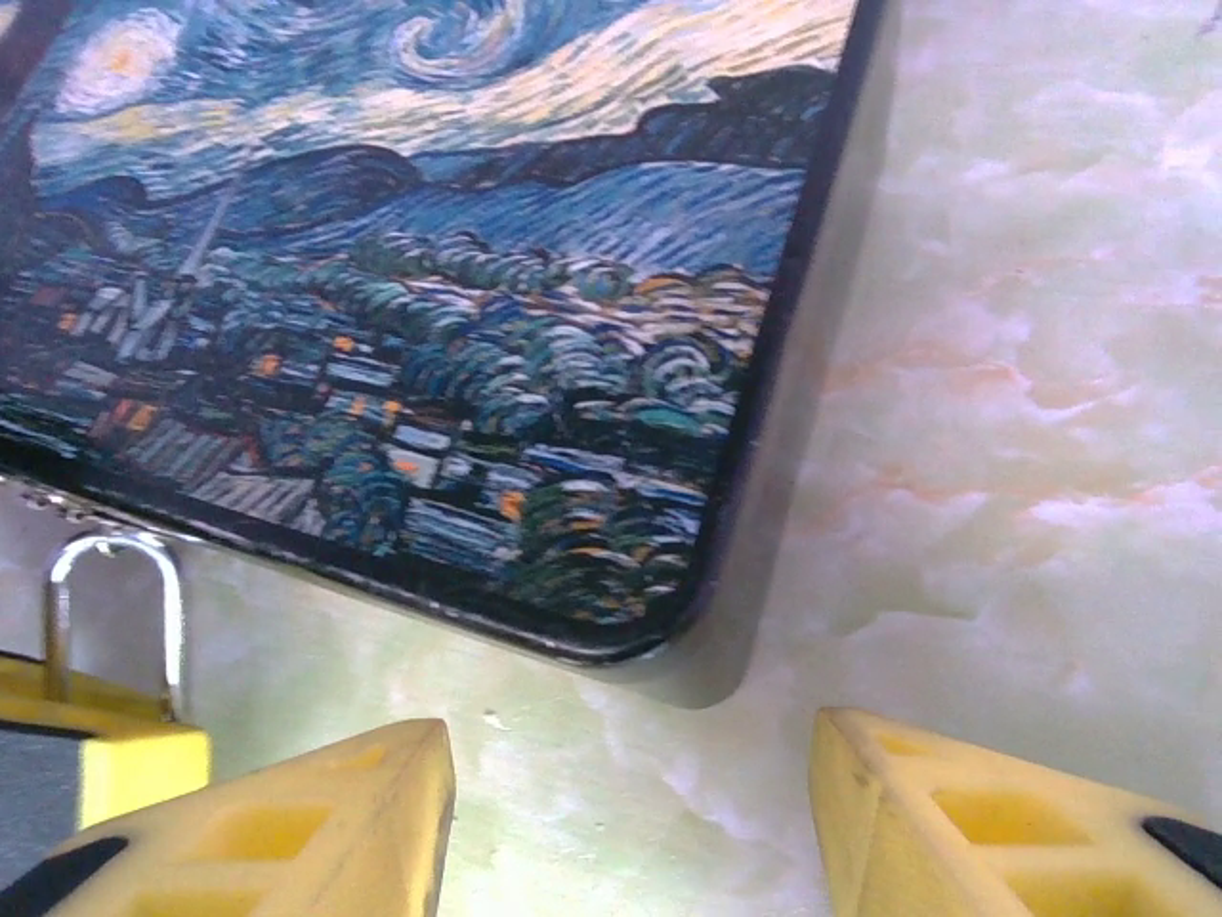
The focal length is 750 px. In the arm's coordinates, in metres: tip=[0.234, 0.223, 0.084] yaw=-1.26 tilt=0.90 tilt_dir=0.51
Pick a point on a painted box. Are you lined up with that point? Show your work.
Painted box: pixel (392, 295)
Going straight down, the gripper lands at: (715, 774)
Offset right in the image ≈ -0.033 m
Offset up in the image ≈ 0.067 m
Image right, in the arm's axes = (cos(yaw), sin(yaw)) = (cos(-1.26), sin(-1.26)) = (0.306, -0.952)
Image up, in the arm's axes = (-sin(yaw), cos(yaw)) = (0.952, 0.306)
Move = offset right · image right + offset up · image up = -0.033 · (0.306, -0.952) + 0.067 · (0.952, 0.306) = (0.054, 0.052) m
New position = tip + move = (0.234, 0.223) + (0.054, 0.052) = (0.288, 0.275) m
Distance to move = √(0.054² + 0.052²) = 0.075 m
Lined up (within 0.02 m)? 0.075 ≥ 0.02, so no
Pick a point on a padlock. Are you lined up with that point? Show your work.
Padlock: pixel (96, 749)
Going straight down, the gripper lands at: (715, 774)
Offset right in the image ≈ -0.100 m
Offset up in the image ≈ 0.005 m
Image right, in the arm's axes = (cos(yaw), sin(yaw)) = (cos(-1.26), sin(-1.26)) = (0.306, -0.952)
Image up, in the arm's axes = (-sin(yaw), cos(yaw)) = (0.952, 0.306)
Move = offset right · image right + offset up · image up = -0.100 · (0.306, -0.952) + 0.005 · (0.952, 0.306) = (-0.026, 0.097) m
New position = tip + move = (0.234, 0.223) + (-0.026, 0.097) = (0.208, 0.320) m
Distance to move = √((-0.026)² + 0.097²) = 0.100 m
Lined up (within 0.02 m)? 0.100 ≥ 0.02, so no
